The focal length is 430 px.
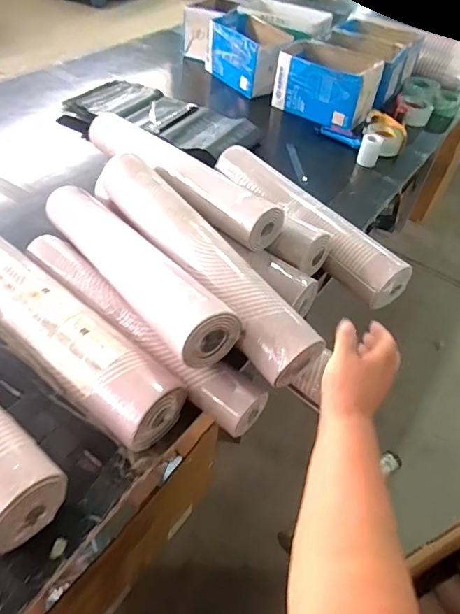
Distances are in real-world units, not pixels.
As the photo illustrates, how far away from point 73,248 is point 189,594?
1051 millimetres

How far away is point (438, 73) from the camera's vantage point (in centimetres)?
153.4

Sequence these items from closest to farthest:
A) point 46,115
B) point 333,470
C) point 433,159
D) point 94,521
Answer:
point 333,470 → point 94,521 → point 46,115 → point 433,159

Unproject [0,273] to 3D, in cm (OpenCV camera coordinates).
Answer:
(-35.7, -5.2, 67.4)

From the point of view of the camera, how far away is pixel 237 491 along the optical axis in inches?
53.57

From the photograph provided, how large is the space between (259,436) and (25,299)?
3.187 feet

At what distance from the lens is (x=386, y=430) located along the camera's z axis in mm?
1978

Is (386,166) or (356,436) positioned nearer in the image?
(356,436)

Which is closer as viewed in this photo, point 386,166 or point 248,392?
point 248,392

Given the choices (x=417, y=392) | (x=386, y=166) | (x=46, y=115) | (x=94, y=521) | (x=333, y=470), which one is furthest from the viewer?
(x=417, y=392)

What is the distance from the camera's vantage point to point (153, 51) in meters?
1.760

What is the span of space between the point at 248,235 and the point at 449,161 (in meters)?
2.253

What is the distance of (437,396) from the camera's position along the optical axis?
1.937m

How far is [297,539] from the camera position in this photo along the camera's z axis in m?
0.410

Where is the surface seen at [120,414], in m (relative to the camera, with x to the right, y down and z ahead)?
(-0.139, 0.136, 0.549)

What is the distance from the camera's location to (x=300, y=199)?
0.889m

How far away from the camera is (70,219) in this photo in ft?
2.651

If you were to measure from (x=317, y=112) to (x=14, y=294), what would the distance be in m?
1.079

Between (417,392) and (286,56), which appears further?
(417,392)

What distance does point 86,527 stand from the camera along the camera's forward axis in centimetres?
52.7

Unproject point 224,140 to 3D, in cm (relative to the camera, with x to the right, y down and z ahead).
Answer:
(-1.5, -43.4, 112.8)

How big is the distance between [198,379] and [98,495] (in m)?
0.193

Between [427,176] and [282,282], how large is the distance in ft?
6.865
